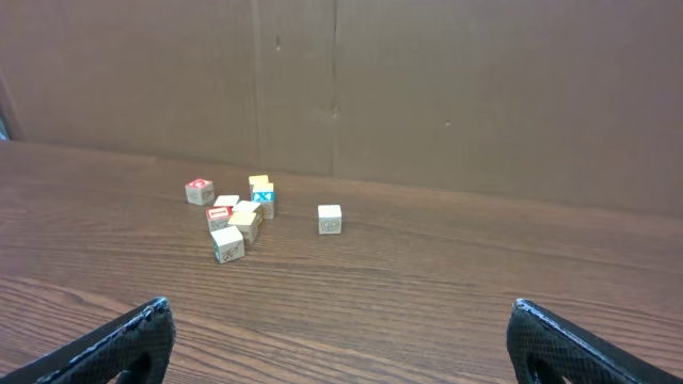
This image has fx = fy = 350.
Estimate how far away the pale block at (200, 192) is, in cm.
53.1
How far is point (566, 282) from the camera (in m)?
0.390
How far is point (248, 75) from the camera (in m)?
0.612
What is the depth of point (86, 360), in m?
0.064
